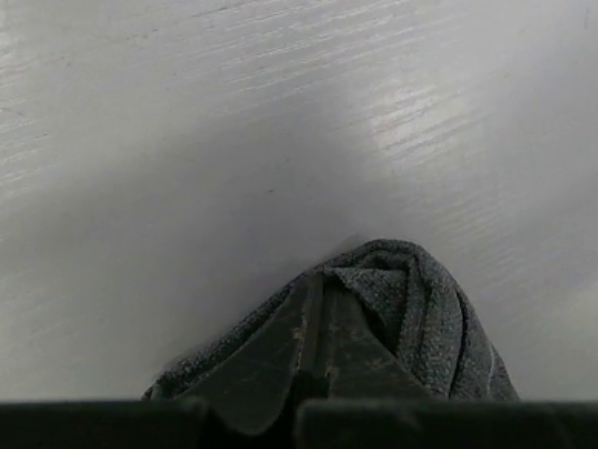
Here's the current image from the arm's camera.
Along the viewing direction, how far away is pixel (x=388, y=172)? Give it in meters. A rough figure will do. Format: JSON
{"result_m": 0.15}
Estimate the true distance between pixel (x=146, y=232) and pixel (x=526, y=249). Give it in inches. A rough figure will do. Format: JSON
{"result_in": 4}
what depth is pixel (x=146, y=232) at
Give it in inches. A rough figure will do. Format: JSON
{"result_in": 5}
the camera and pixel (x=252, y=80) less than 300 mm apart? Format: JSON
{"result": true}
